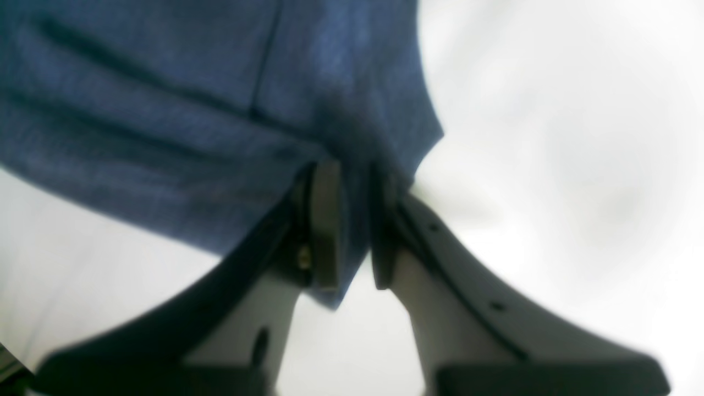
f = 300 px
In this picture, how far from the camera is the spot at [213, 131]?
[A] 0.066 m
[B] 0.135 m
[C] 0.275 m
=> [B] 0.135 m
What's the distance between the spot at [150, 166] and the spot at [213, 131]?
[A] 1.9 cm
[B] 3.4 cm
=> [B] 3.4 cm
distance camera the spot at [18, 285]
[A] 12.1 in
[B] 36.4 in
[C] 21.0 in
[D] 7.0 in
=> [D] 7.0 in
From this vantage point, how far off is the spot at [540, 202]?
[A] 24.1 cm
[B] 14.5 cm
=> [B] 14.5 cm
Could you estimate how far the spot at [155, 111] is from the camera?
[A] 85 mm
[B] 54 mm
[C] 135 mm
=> [C] 135 mm
